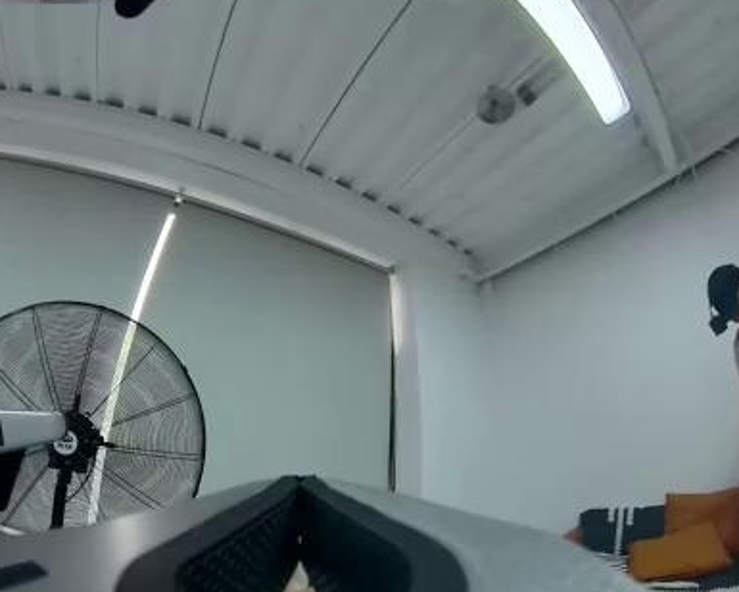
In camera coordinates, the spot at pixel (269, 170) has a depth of 1.83 m.
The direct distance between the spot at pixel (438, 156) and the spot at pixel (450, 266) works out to 1.03 m.
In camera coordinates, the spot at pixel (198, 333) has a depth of 1.37 m.
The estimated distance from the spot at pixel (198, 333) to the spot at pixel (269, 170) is 1.19 m.
